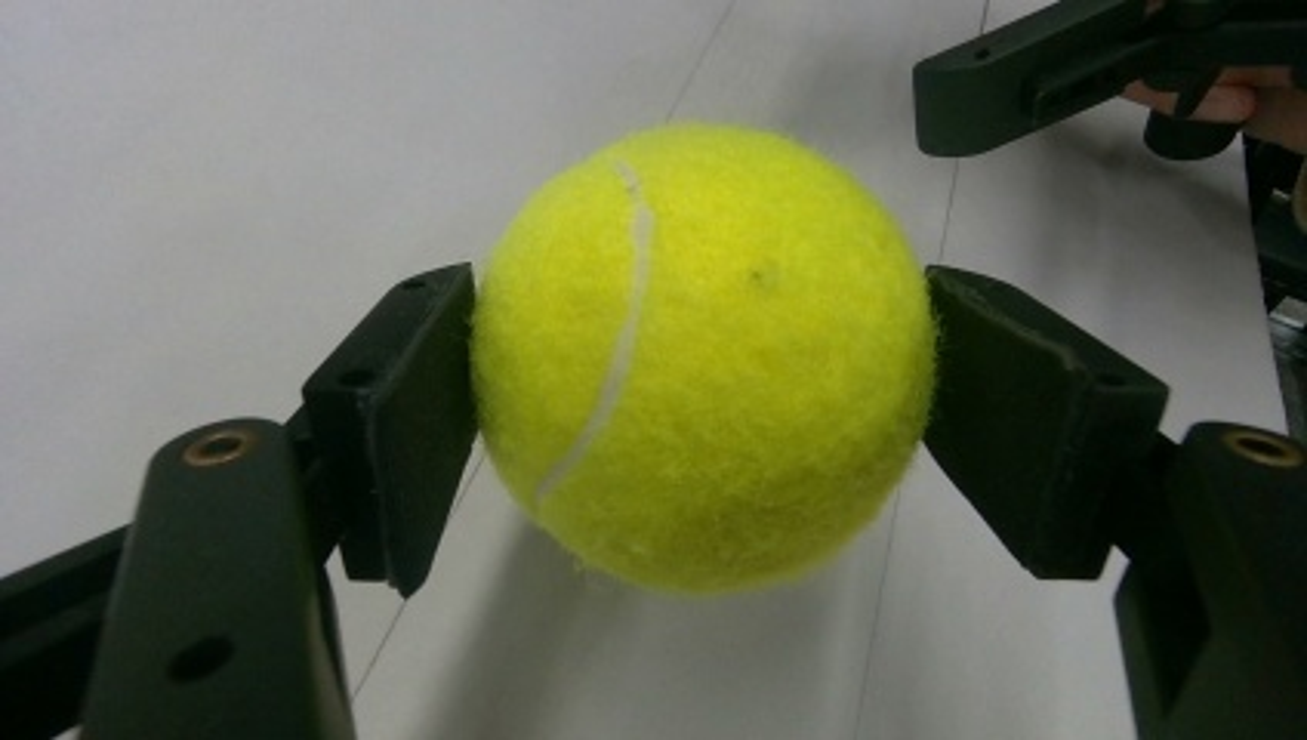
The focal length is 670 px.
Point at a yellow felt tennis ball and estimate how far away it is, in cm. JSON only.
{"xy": [704, 331], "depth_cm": 6.3}
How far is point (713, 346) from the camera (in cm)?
6.3
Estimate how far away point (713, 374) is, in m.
0.063
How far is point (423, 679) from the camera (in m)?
0.123
